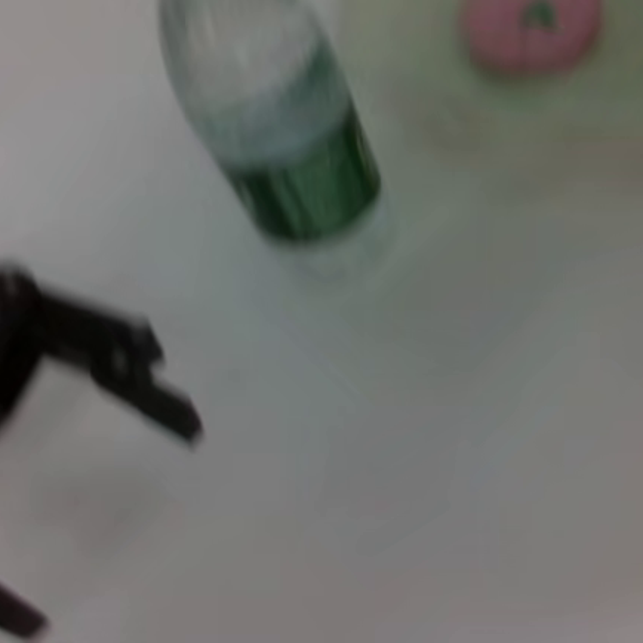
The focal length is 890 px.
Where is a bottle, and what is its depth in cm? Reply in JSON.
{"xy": [258, 80], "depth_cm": 31.0}
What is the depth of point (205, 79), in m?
0.307
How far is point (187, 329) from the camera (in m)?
0.387
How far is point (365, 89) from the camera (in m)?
0.449
